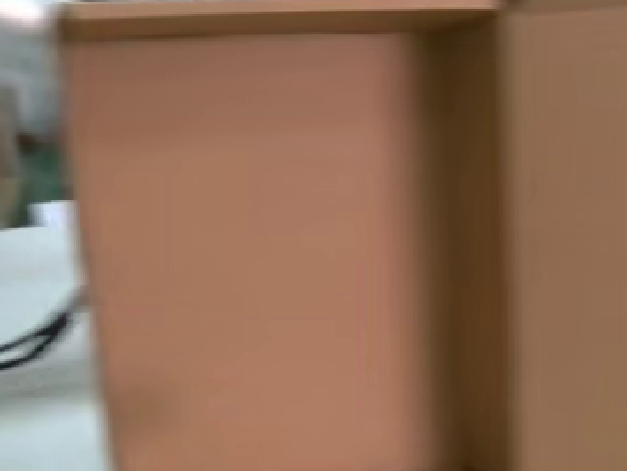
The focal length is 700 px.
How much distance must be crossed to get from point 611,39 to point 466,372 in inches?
7.06

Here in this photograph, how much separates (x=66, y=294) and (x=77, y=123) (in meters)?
0.404

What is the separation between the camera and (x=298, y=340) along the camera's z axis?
0.329 m

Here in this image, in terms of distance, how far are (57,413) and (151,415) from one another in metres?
0.188

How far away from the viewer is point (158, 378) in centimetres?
30.2

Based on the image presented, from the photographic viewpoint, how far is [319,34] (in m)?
0.315

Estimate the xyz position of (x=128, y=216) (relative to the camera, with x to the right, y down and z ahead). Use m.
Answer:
(-0.076, -0.007, 0.290)

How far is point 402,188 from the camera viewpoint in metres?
0.344

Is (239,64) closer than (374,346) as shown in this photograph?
Yes

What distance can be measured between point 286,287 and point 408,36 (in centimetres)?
13.3

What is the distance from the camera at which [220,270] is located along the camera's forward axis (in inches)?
12.15

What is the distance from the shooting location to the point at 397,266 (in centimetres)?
34.8

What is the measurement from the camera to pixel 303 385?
33.3cm

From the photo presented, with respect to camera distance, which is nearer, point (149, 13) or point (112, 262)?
point (149, 13)

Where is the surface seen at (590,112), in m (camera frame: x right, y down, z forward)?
(0.124, -0.055, 0.308)

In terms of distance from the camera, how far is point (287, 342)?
32.6cm

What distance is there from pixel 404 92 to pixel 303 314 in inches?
4.61

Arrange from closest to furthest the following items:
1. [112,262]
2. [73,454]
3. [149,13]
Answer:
[149,13] → [112,262] → [73,454]

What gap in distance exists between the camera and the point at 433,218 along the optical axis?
1.160 ft

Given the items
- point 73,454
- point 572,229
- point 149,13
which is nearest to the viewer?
point 149,13

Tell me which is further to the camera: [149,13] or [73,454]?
[73,454]

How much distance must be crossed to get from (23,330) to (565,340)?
44.0 cm

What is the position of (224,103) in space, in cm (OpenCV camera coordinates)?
(-3.8, -5.6, 30.1)
